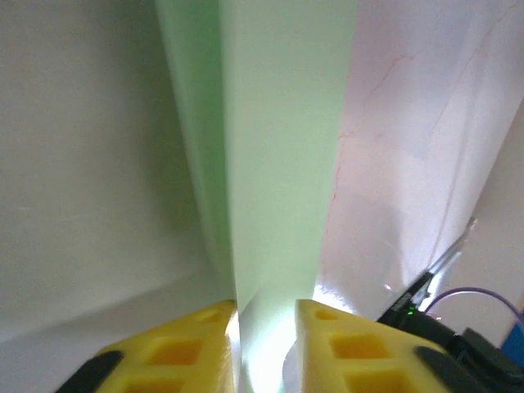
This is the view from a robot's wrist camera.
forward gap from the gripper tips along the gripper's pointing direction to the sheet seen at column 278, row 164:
5.2 centimetres
